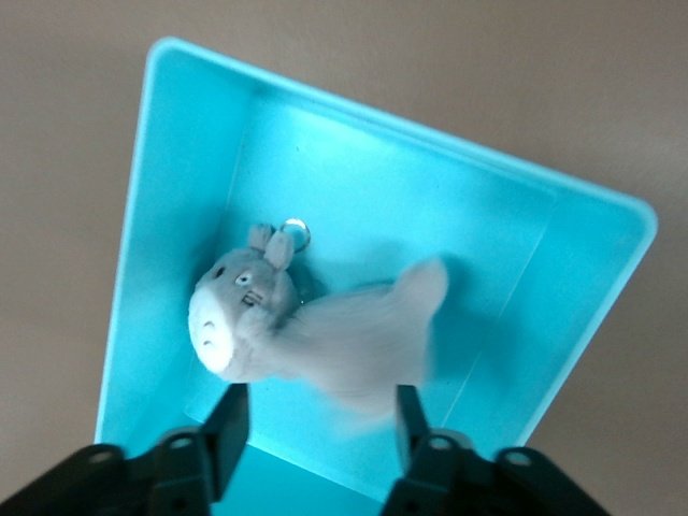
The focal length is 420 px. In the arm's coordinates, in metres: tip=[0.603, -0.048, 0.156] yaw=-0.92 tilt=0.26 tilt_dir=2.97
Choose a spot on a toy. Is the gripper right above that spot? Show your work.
Toy: pixel (323, 333)
Spot straight below the gripper: (368, 303)
Offset right in the picture ≈ -0.028 m
Offset up in the picture ≈ -0.015 m
Picture right, in the arm's axes = (cos(yaw), sin(yaw)) = (cos(-0.92), sin(-0.92)) = (0.606, -0.796)
Picture up, in the arm's axes = (-sin(yaw), cos(yaw)) = (0.796, 0.606)
Move = offset right × picture right + offset up × picture up = -0.028 × (0.606, -0.796) + (-0.015) × (0.796, 0.606) = (-0.029, 0.013) m
Target = tip + move = (0.603, -0.048) + (-0.029, 0.013) = (0.574, -0.035) m
Length of the move = √((-0.029)² + 0.013²) = 0.032 m
Lined up (within 0.02 m)? 0.032 ≥ 0.02, so no
